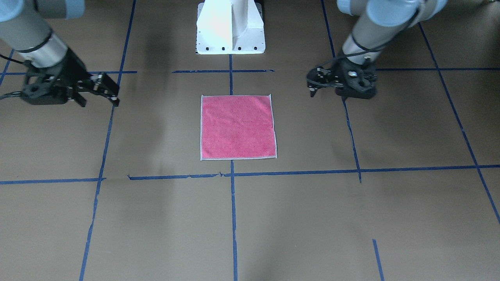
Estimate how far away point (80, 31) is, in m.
1.05
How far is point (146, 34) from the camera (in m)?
1.05
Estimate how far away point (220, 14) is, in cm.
96.1
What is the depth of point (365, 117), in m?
0.94
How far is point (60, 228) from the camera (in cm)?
75.3
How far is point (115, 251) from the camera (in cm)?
73.2
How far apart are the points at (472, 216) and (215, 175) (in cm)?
79.0
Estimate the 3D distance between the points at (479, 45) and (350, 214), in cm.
95.2
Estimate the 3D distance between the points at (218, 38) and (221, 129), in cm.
38.6
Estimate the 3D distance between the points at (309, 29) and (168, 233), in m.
0.93
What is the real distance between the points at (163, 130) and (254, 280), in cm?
53.3
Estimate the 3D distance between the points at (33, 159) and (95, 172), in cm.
19.9
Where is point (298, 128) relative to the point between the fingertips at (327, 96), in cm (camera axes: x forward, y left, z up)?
16.2, 5.1, -8.0
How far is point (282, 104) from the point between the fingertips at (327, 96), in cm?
22.4
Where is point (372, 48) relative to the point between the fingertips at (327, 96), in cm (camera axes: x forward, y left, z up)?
-22.0, -2.8, 5.8
